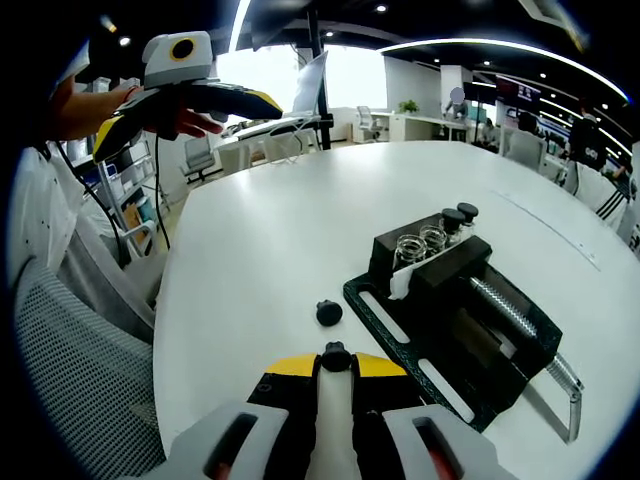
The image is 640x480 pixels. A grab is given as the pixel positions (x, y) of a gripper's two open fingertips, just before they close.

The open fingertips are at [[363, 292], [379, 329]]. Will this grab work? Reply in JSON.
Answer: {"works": false, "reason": "misses"}

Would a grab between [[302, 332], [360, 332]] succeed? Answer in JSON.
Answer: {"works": false, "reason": "slips"}

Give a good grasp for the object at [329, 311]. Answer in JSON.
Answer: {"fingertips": [[302, 319], [356, 312]]}

